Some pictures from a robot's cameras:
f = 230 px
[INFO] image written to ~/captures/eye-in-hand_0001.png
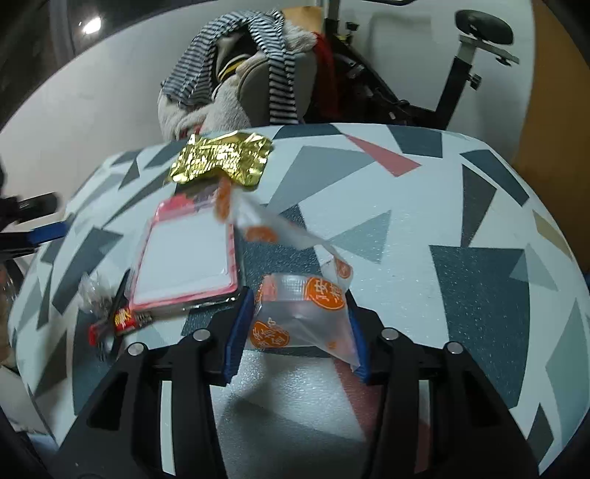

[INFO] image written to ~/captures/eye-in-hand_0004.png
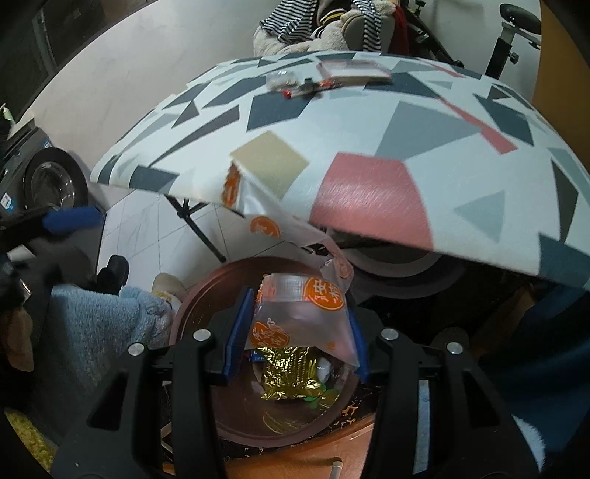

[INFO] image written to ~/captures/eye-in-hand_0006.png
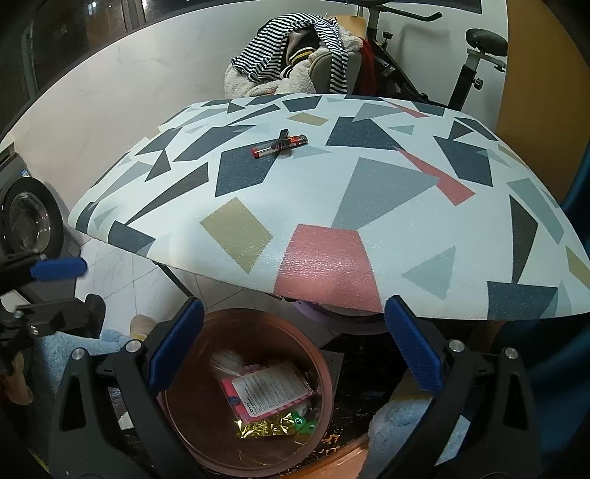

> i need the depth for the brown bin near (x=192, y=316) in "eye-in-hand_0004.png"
The camera sees the brown bin near (x=192, y=316) in "eye-in-hand_0004.png" at a depth of 30.3 centimeters.
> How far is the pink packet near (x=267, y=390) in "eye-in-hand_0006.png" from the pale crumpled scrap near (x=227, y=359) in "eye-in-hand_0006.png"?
The actual distance between the pink packet near (x=267, y=390) in "eye-in-hand_0006.png" and the pale crumpled scrap near (x=227, y=359) in "eye-in-hand_0006.png" is close to 10.5 centimeters.
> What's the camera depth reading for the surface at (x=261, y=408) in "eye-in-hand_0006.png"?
From the lens, the surface at (x=261, y=408) in "eye-in-hand_0006.png" is about 32.5 centimeters away.
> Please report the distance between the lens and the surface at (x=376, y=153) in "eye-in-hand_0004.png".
From the lens, the surface at (x=376, y=153) in "eye-in-hand_0004.png" is about 17.0 centimeters away.
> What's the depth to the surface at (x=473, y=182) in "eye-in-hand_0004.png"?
The camera is separated from the surface at (x=473, y=182) in "eye-in-hand_0004.png" by 13.5 centimeters.
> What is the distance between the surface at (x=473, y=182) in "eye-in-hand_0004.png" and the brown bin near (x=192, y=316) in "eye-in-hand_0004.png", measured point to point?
The distance of the surface at (x=473, y=182) in "eye-in-hand_0004.png" from the brown bin near (x=192, y=316) in "eye-in-hand_0004.png" is about 37.8 centimeters.
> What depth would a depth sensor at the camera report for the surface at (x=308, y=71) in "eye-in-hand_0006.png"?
The distance between the lens and the surface at (x=308, y=71) in "eye-in-hand_0006.png" is 62.3 centimeters.
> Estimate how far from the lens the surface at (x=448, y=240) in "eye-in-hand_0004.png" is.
The range from the camera to the surface at (x=448, y=240) in "eye-in-hand_0004.png" is 12.2 centimeters.
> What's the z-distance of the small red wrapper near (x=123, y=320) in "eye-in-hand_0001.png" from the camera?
The small red wrapper near (x=123, y=320) in "eye-in-hand_0001.png" lies at roughly 14.0 centimeters from the camera.
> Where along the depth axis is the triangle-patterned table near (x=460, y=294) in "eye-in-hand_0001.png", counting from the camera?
From where the picture was taken, the triangle-patterned table near (x=460, y=294) in "eye-in-hand_0001.png" is about 13.1 centimeters away.
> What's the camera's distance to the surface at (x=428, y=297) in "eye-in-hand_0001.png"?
In camera coordinates, the surface at (x=428, y=297) in "eye-in-hand_0001.png" has a depth of 13.6 centimeters.
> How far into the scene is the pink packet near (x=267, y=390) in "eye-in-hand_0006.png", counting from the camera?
The pink packet near (x=267, y=390) in "eye-in-hand_0006.png" lies at roughly 35.9 centimeters from the camera.
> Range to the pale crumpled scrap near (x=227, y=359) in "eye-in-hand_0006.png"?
The distance between the camera and the pale crumpled scrap near (x=227, y=359) in "eye-in-hand_0006.png" comes out to 40.6 centimeters.
